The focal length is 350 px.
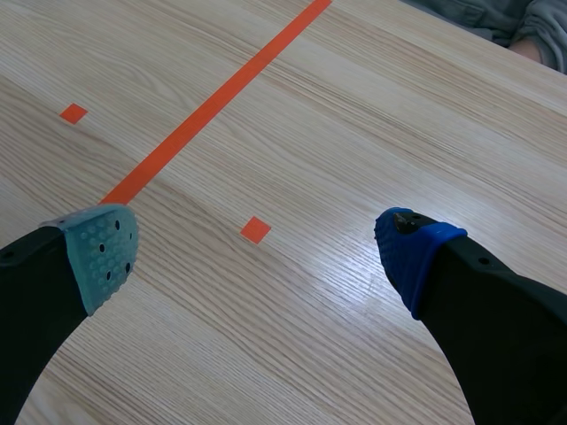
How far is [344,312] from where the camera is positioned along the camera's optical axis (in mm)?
284

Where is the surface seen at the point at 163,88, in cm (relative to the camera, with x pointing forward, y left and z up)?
(36.5, 13.3, 12.9)

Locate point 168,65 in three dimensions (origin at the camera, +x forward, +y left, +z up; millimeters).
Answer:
(380, 133, 161)

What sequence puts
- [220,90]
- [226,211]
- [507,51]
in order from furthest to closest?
[507,51] → [220,90] → [226,211]

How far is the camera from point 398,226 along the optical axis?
105 mm

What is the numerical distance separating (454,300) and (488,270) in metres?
0.013

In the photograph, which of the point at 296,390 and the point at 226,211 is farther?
the point at 226,211

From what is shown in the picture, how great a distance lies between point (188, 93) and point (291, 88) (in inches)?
4.38

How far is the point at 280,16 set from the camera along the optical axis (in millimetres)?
436

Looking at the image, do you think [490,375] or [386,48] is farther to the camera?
[386,48]

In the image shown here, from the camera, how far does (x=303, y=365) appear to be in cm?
26.3

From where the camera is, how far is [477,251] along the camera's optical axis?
85 millimetres

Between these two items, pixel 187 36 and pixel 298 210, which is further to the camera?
pixel 187 36

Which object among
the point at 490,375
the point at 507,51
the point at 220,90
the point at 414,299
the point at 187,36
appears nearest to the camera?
the point at 490,375

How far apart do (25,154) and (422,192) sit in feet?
1.237

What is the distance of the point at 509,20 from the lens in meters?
0.567

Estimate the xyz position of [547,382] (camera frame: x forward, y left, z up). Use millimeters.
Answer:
(62, -47, -31)

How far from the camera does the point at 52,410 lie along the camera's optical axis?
9.17 inches

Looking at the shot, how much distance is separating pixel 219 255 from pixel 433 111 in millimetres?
288

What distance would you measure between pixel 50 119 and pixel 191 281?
218 mm

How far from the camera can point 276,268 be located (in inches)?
11.58

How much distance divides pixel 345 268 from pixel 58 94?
0.332 metres

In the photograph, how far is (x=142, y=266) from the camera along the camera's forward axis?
0.927 feet
